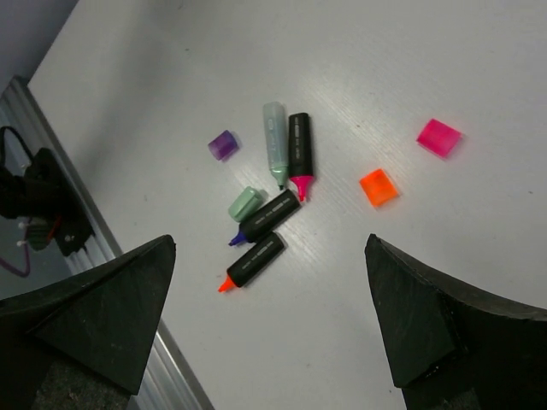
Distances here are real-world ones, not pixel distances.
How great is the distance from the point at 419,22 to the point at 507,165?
16.7 cm

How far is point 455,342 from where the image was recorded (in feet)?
0.239

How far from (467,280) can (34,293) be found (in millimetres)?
321

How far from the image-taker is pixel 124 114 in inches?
20.27

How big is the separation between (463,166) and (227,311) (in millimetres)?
302

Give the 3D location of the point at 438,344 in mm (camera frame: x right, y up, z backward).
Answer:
(39, -34, -81)

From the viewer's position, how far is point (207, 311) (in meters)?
0.419

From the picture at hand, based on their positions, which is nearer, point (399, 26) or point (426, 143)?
point (426, 143)

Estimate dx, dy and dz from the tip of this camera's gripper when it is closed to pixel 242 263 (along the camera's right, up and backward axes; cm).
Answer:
(-3.8, -5.1, -23.6)

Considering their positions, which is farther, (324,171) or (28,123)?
(28,123)

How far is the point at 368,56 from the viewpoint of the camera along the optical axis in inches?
14.07

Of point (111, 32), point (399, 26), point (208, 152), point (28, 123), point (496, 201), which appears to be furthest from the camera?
point (28, 123)

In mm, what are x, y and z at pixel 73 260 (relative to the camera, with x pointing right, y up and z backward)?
(-331, -91, -533)

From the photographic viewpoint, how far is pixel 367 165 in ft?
1.143

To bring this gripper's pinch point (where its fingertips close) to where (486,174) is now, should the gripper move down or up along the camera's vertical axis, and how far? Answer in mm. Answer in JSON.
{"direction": "up", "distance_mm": 44}

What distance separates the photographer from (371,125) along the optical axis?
0.350m

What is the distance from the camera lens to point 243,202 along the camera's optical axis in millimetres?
391

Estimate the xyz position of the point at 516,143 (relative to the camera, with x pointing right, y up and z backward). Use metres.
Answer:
(0.209, 0.053, -0.294)

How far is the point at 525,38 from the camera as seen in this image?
0.976ft

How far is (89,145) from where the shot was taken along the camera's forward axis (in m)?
0.547

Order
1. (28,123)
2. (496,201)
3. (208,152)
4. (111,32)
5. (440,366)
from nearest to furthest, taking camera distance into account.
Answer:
1. (440,366)
2. (496,201)
3. (208,152)
4. (111,32)
5. (28,123)

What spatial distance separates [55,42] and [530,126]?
2.459 ft

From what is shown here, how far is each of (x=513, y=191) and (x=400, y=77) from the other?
0.153m

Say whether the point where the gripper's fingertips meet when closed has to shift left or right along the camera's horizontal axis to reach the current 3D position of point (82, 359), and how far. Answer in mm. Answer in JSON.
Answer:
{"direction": "left", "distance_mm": 44}

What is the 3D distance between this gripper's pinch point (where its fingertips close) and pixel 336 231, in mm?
218

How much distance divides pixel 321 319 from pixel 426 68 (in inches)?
10.91

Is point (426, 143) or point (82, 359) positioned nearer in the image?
point (82, 359)
